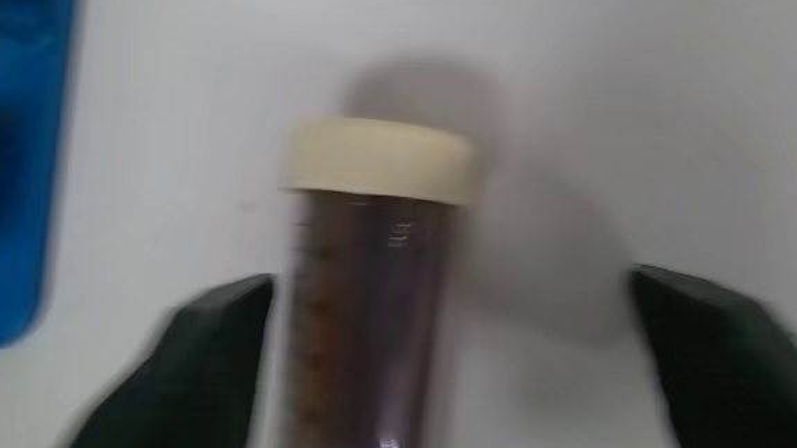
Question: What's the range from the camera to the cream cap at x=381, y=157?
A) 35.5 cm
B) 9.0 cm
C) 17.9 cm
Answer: B

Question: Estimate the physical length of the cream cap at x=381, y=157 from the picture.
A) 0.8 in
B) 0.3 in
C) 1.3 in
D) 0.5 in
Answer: C

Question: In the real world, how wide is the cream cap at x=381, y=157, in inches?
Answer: 0.5 in

